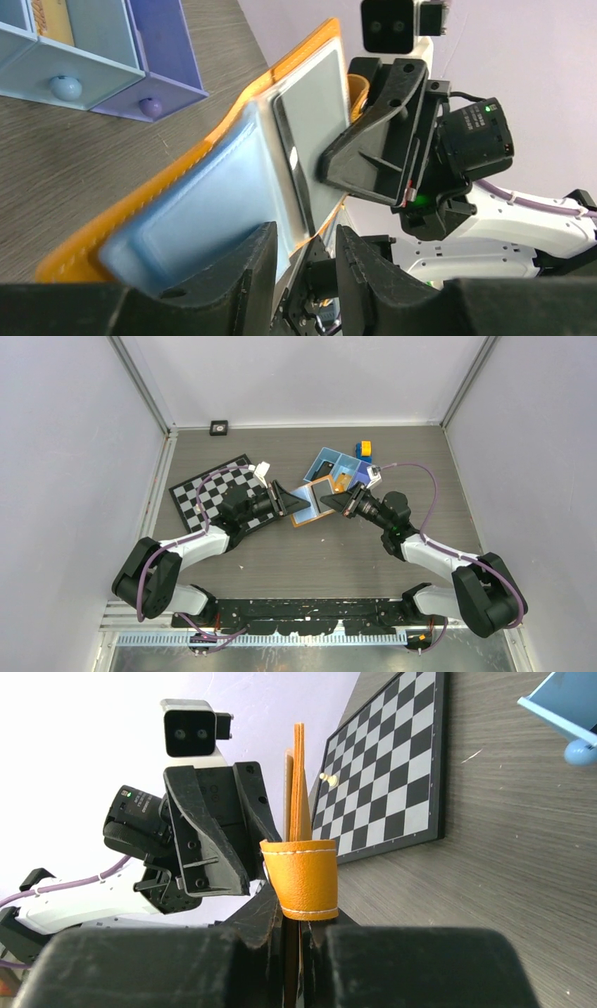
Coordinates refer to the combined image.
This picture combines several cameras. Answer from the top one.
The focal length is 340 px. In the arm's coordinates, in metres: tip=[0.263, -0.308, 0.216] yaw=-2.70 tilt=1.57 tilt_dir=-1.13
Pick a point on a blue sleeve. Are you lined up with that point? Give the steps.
Blue sleeve: pixel (206, 210)
Going straight down, the gripper lands at: (47, 313)
Error right in the image ~ -0.044 m (measured parallel to the ground, though from here the point appears right of the landing spot)
Error up in the image ~ -0.013 m (measured parallel to the ground, though from here the point appears above the landing spot)
Image right, in the arm's axes = (cos(yaw), sin(yaw)) = (cos(-2.70), sin(-2.70)) = (-0.904, -0.427)
Image up, in the arm's axes = (-sin(yaw), cos(yaw)) = (0.427, -0.904)
Move = error right * image right + error up * image up = -0.044 * (-0.904, -0.427) + (-0.013) * (0.427, -0.904) = (0.034, 0.031) m
Goal = tip + move = (0.263, -0.308) + (0.034, 0.031) = (0.297, -0.277) m
Length of the move = sqrt(0.034**2 + 0.031**2) = 0.046 m
Lined up (within 0.02 m)? 0.046 >= 0.02, so no
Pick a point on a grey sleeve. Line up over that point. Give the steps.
Grey sleeve: pixel (316, 108)
Going straight down, the gripper lands at: (47, 313)
Error right in the image ~ -0.020 m (measured parallel to the ground, though from here the point appears right of the landing spot)
Error up in the image ~ 0.051 m
Image right, in the arm's axes = (cos(yaw), sin(yaw)) = (cos(-2.70), sin(-2.70)) = (-0.904, -0.427)
Image up, in the arm's axes = (-sin(yaw), cos(yaw)) = (0.427, -0.904)
Move = error right * image right + error up * image up = -0.020 * (-0.904, -0.427) + 0.051 * (0.427, -0.904) = (0.040, -0.038) m
Goal = tip + move = (0.263, -0.308) + (0.040, -0.038) = (0.303, -0.346) m
Length of the move = sqrt(0.040**2 + (-0.038)**2) = 0.055 m
Lined up before moving (within 0.02 m)? 0.055 >= 0.02, so no
